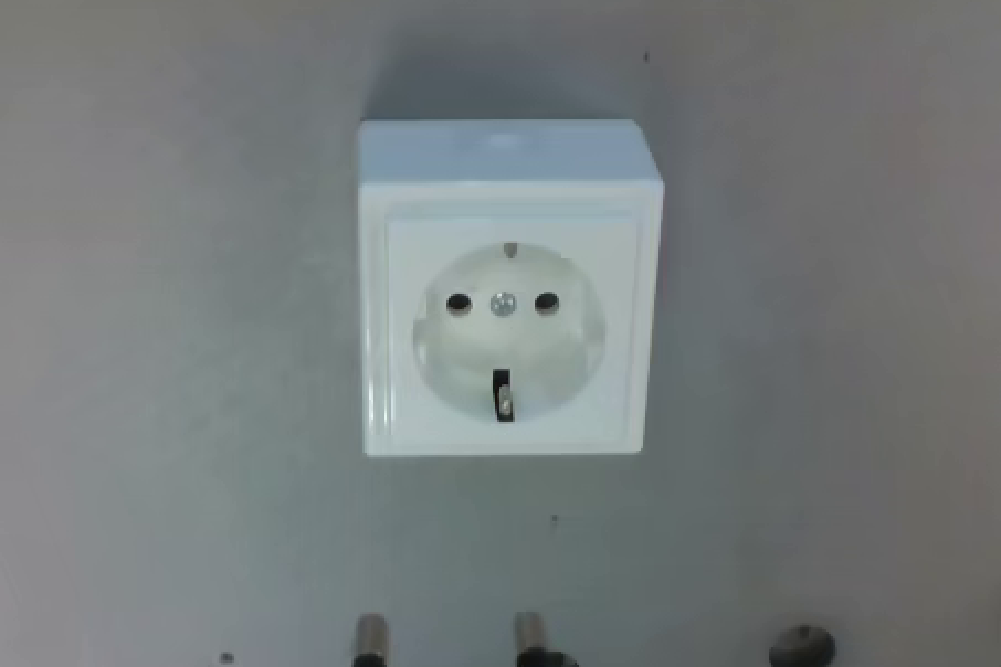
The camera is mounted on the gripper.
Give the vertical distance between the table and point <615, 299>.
About 4.9 centimeters

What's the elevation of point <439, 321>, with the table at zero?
About 3.7 centimeters

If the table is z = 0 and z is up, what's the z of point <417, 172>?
About 3.9 centimeters

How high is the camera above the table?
About 30.5 centimeters

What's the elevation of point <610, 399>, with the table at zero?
About 4.9 centimeters

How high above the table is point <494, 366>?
About 3.5 centimeters

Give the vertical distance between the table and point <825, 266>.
About 0.0 centimeters

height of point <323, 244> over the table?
About 0.0 centimeters

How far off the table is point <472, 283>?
About 3.5 centimeters

